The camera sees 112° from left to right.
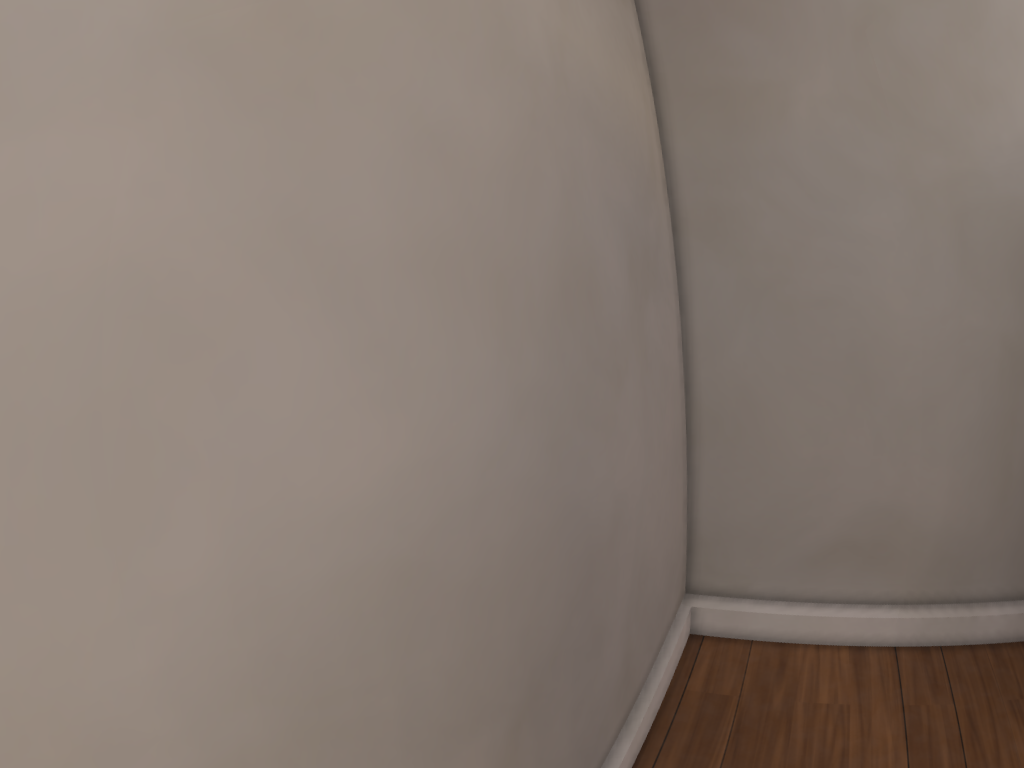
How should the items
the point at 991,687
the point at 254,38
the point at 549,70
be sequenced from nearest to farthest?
the point at 254,38 < the point at 549,70 < the point at 991,687

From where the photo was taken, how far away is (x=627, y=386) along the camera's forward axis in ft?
2.604

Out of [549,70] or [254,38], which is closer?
[254,38]

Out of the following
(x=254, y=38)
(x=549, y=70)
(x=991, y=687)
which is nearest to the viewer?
(x=254, y=38)

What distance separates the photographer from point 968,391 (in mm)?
841

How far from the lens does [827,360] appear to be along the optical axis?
39.60 inches

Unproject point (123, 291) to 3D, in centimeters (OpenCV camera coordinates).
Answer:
(-17.5, -4.2, 18.7)

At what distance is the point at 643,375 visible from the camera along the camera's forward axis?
874 mm

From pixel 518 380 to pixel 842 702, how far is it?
105.4 centimetres

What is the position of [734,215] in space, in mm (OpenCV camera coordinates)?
(495, -375, 1050)

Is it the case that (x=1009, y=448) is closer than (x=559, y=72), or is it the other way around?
(x=559, y=72)

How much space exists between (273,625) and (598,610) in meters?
0.543

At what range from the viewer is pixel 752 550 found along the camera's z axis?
1163 millimetres

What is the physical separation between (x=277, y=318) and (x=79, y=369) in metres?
0.115

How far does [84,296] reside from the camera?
17.0 centimetres

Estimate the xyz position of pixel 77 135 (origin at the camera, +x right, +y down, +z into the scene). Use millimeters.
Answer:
(-193, -111, 157)

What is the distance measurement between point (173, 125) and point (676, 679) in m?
1.311

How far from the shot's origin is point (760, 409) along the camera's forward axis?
3.618 ft

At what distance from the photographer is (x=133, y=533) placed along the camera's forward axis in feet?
0.617

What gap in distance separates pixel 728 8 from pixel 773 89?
0.776 ft

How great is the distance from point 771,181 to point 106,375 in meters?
1.188

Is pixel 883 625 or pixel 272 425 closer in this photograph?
pixel 272 425

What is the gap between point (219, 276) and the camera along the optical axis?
233 mm
